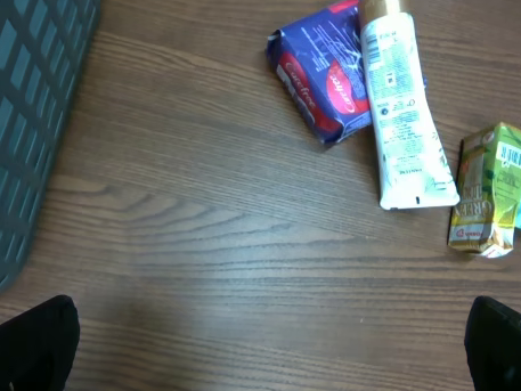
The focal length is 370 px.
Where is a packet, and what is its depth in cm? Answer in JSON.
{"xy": [494, 163], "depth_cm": 37.3}
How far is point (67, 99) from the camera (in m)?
0.323
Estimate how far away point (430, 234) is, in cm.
40.3
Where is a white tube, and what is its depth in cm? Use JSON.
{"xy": [417, 181], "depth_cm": 36.2}
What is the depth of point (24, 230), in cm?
28.5
